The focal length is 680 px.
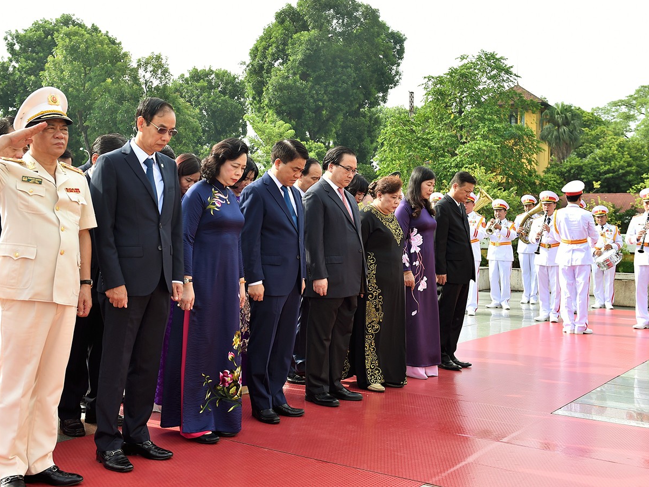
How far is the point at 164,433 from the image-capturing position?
4.51 meters

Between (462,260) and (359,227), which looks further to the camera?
(462,260)

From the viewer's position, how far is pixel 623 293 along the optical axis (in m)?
14.5

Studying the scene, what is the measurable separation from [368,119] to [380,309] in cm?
3830

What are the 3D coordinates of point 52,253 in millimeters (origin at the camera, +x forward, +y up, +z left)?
(3385, -48, 1348)

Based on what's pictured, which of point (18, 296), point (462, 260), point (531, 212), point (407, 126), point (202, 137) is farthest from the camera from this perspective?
point (202, 137)

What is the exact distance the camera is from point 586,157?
167ft

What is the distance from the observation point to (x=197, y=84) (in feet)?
165

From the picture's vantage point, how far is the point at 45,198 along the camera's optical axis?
3.43m

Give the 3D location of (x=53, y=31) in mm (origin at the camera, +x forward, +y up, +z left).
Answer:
(40499, 12597, 16066)

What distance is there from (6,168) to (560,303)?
990cm

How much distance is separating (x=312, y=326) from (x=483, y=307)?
907 cm

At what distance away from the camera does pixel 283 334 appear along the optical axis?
5123mm

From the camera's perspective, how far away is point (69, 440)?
4.27m

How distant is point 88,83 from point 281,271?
33953mm

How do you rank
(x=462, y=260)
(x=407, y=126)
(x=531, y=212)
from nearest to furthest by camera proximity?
(x=462, y=260), (x=531, y=212), (x=407, y=126)

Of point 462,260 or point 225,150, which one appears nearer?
point 225,150

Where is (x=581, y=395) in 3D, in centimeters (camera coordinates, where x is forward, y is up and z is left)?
(605, -134, -226)

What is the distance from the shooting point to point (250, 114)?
127 feet

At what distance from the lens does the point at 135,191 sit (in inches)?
151

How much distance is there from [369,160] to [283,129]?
9510 millimetres

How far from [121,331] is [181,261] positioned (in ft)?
1.77

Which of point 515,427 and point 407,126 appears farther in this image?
point 407,126
